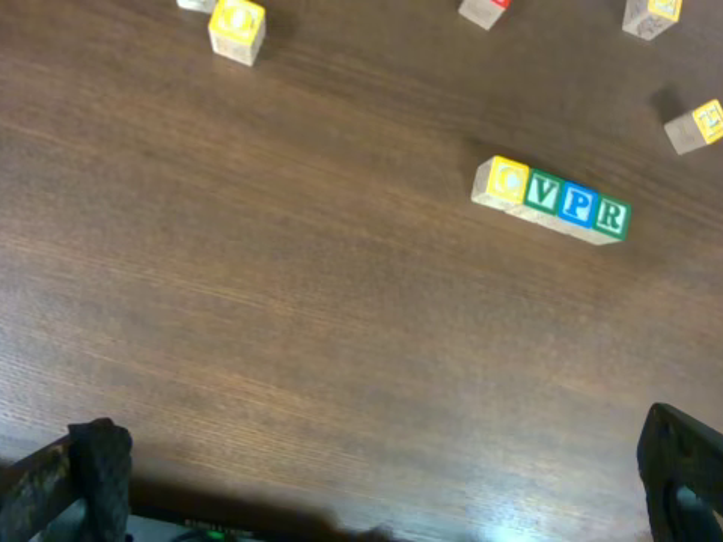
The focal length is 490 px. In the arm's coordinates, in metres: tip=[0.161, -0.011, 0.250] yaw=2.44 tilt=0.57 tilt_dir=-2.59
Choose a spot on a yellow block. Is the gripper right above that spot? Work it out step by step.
Yellow block: at (243, 23)
Where the gripper would land: (296, 348)
Gap right in the image ≈ -0.042 m
Gap up in the image ≈ 0.221 m
Image right, in the arm's axes = (cos(yaw), sin(yaw)) = (cos(2.44), sin(2.44)) = (-0.764, 0.645)
Image up, in the arm's axes = (-sin(yaw), cos(yaw)) = (-0.645, -0.764)
Move = gap right × image right + gap up × image up = -0.042 × (-0.764, 0.645) + 0.221 × (-0.645, -0.764) = (-0.110, -0.196) m
New position = tip + move = (0.161, -0.011) + (-0.110, -0.196) = (0.051, -0.207) m
Distance to move = √((-0.110)² + (-0.196)²) = 0.225 m
Lined up (within 0.02 m)? 0.225 ≥ 0.02, so no
